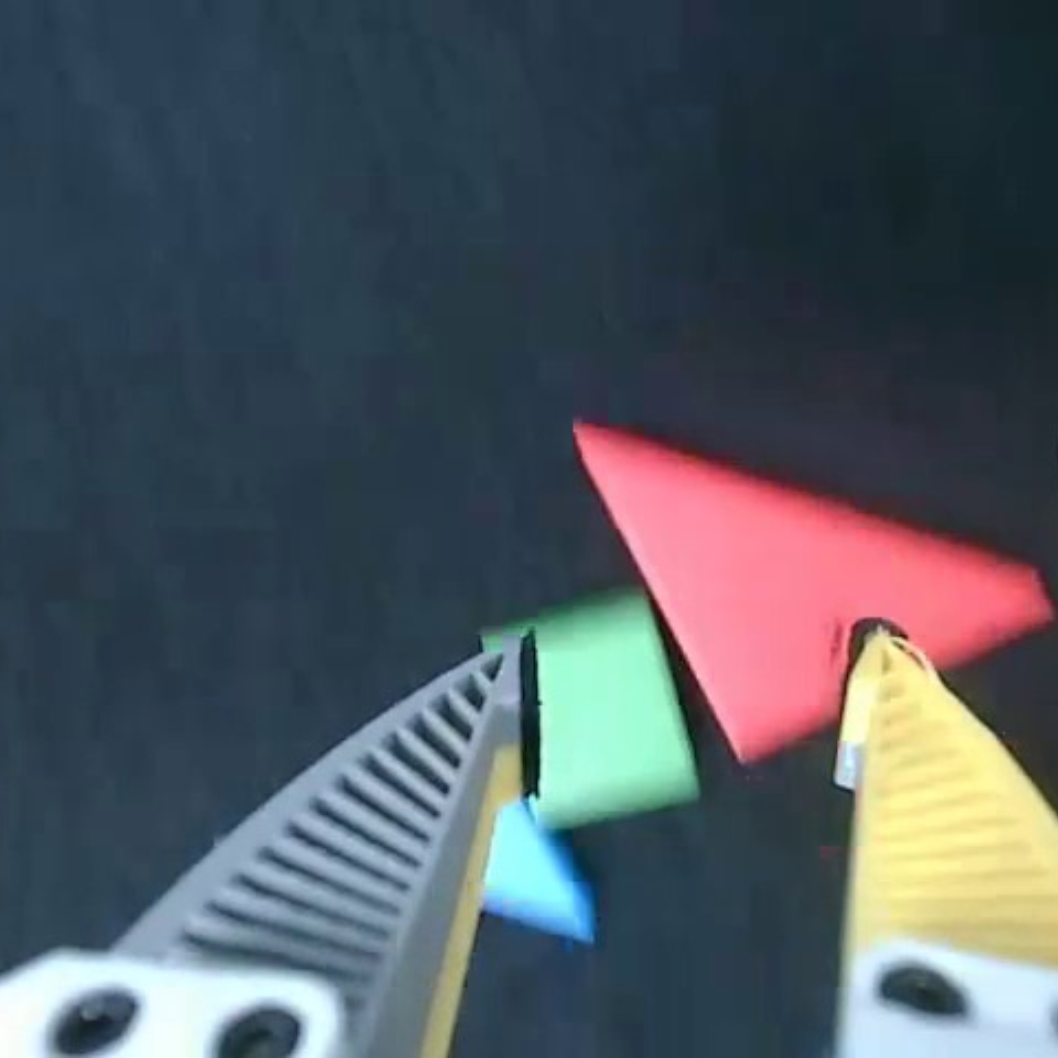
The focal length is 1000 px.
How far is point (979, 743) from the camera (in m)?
0.11
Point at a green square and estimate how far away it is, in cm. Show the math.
Location: (607, 704)
Endpoints: (563, 609), (627, 813)
Span in the image = √((627 − 563)² + (813 − 609)²) = 214 px
Real span ≈ 4.2 cm
Distance from the camera = focal length × real span ÷ span in the image = 1000 × 4.2 ÷ 214 = 19.6 cm
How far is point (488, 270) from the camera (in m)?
0.19
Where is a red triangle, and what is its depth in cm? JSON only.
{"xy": [785, 587], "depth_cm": 19.4}
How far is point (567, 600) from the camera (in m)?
0.20
